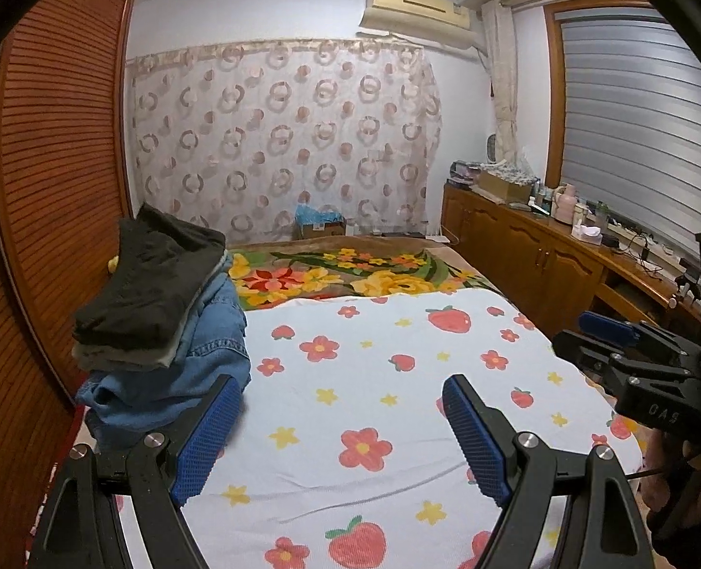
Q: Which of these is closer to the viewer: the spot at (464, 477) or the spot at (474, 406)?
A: the spot at (474, 406)
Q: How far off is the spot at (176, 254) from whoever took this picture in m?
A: 0.297 m
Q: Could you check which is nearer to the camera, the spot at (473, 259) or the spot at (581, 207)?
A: the spot at (581, 207)
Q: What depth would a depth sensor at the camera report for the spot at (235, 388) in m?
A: 0.104 m
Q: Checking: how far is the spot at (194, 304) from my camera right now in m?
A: 0.262 m
